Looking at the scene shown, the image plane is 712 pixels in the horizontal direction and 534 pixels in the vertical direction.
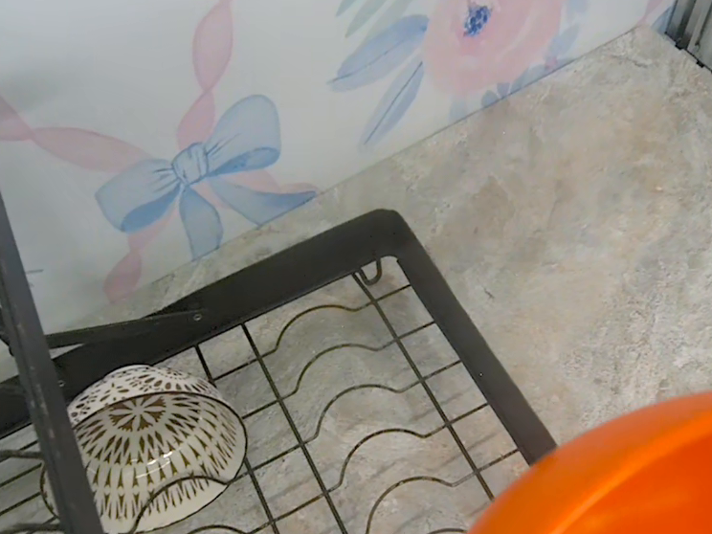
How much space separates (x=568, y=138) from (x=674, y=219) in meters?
0.112

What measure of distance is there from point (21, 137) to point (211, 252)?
0.172m

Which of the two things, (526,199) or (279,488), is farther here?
(526,199)

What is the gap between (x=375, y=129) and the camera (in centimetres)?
55.7

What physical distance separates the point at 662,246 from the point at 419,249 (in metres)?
0.195

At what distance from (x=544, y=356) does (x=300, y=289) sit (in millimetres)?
182

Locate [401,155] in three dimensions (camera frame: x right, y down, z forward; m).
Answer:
(0.040, -0.086, 0.570)

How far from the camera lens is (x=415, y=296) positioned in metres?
0.487

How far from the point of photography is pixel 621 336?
0.453 m

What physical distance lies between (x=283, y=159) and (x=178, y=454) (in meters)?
0.235

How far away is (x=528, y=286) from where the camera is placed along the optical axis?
0.483 meters

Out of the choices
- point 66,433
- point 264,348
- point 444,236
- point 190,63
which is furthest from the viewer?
point 444,236

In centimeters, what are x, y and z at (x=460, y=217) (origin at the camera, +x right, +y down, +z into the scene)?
(8.6, -3.4, 52.7)

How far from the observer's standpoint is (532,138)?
0.567 metres

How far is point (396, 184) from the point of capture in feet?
1.812

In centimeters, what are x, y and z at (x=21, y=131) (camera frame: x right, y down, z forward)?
(-20.2, -7.4, 41.6)

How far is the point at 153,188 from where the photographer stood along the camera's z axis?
0.488 m

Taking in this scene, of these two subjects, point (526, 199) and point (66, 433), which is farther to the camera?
point (526, 199)

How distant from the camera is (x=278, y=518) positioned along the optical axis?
0.398 m

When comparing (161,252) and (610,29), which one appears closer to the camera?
(161,252)

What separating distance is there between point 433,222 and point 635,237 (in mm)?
160

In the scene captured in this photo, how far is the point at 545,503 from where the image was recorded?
7.6cm

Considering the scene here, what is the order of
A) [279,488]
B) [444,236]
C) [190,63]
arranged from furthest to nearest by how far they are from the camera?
[444,236] → [190,63] → [279,488]
